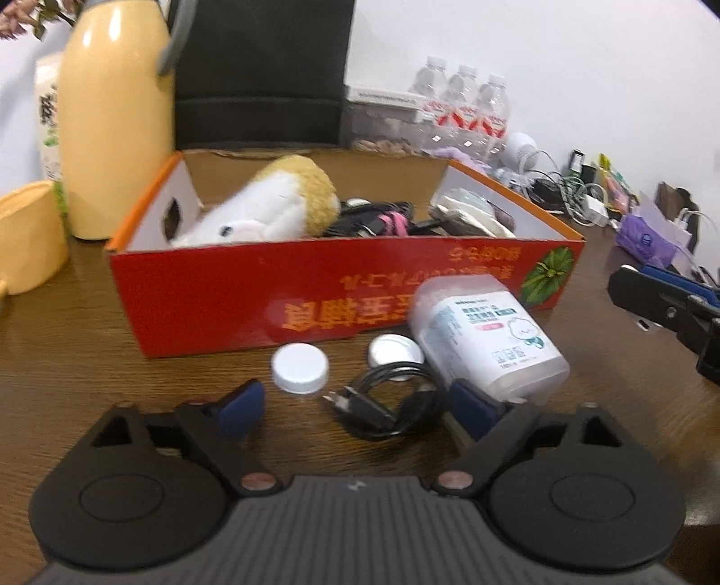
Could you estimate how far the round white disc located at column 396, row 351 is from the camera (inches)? Somewhere near 7.4in.
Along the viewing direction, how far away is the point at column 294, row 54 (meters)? About 0.340m.
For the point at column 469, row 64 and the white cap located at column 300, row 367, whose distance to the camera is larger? The point at column 469, row 64 lies farther out.
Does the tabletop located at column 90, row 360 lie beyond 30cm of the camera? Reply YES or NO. NO
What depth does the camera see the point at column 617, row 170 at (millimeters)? The point at column 617, row 170 sits about 655mm away.
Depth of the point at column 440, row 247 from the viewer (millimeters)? Roughly 181mm.
